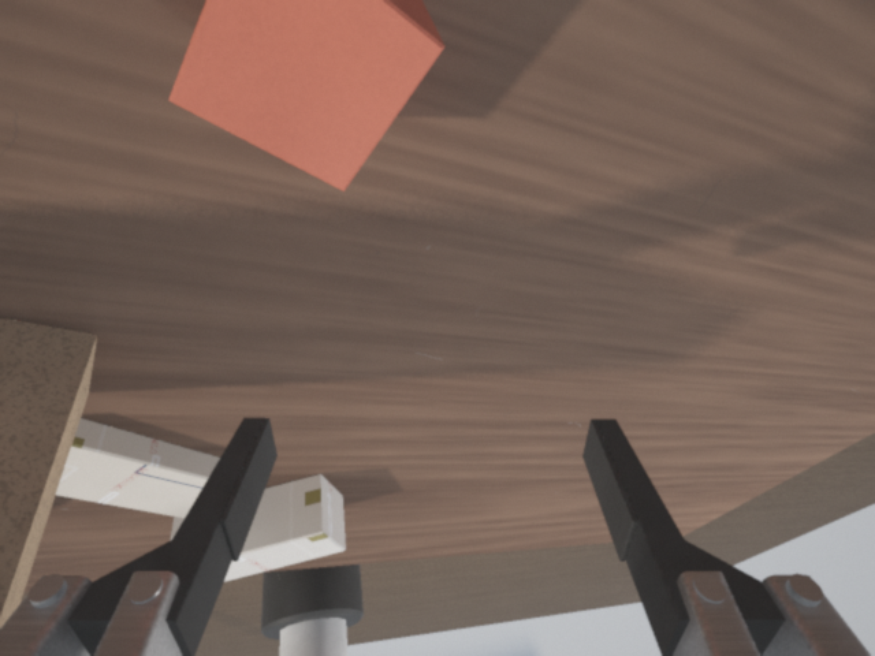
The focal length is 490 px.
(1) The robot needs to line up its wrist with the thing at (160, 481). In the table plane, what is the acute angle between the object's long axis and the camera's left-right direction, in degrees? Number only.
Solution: 53
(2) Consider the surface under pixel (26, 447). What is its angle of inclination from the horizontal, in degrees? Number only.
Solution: 90
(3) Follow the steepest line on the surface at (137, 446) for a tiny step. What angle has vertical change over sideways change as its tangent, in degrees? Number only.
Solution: 90
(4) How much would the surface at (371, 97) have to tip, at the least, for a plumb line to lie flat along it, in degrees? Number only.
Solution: 90
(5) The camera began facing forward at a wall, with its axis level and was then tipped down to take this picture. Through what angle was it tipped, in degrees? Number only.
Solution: 40
